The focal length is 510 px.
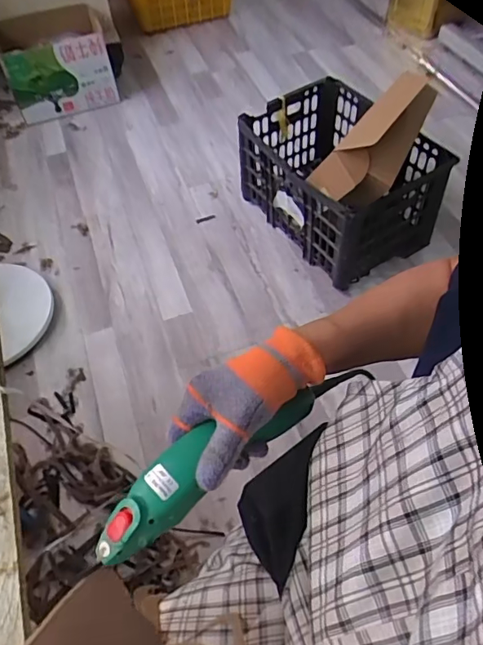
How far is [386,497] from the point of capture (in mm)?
297

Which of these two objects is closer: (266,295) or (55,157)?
(266,295)

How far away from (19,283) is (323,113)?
3.415 ft

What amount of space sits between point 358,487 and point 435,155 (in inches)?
45.55

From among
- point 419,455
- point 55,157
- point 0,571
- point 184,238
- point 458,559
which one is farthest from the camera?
point 55,157

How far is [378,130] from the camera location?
3.479ft

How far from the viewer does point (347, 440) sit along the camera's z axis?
376 mm

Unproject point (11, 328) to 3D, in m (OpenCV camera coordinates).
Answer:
(-0.588, 0.016, 1.293)

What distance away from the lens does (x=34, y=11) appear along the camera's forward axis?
1956 mm

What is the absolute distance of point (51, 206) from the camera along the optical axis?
161.4cm

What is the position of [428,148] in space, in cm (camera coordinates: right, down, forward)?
(47.6, -44.2, 128.7)

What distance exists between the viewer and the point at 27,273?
145.4 cm

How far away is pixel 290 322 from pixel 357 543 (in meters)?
1.04

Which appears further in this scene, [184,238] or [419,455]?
[184,238]

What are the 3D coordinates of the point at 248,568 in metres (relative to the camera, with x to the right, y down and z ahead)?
(0.007, 0.247, 0.508)

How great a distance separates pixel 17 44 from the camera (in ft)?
6.52

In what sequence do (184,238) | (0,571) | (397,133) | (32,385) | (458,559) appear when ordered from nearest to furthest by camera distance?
(458,559), (0,571), (397,133), (32,385), (184,238)

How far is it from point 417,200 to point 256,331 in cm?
52.0

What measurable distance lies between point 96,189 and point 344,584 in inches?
62.05

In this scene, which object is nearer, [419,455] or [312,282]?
[419,455]

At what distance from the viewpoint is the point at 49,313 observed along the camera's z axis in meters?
1.34

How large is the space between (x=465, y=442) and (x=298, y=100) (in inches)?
54.52

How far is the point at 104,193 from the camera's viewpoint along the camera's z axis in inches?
64.55
